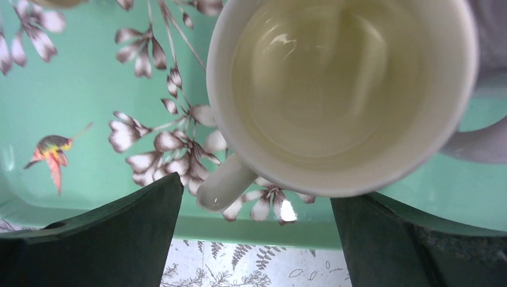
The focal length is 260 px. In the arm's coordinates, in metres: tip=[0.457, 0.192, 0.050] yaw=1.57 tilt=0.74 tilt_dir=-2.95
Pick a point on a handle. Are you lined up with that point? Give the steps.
Handle: at (229, 180)
Going straight down, the gripper lands at: (264, 163)
Gap right in the image ≈ -0.004 m
Gap up in the image ≈ 0.008 m (measured in the arm's xy plane; from this camera angle, the point appears below the landing spot)
Image right, in the arm's axes = (cos(yaw), sin(yaw)) = (cos(1.57), sin(1.57)) = (0.001, 1.000)
Image up, in the arm's axes = (-sin(yaw), cos(yaw)) = (-1.000, 0.001)
Move = gap right × image right + gap up × image up = -0.004 × (0.001, 1.000) + 0.008 × (-1.000, 0.001) = (-0.008, -0.004) m
Target = tip + move = (0.457, 0.192) + (-0.008, -0.004) = (0.449, 0.188) m
Length of the move = √((-0.008)² + (-0.004)²) = 0.009 m
Lined up (within 0.02 m)? 0.009 < 0.02, so yes
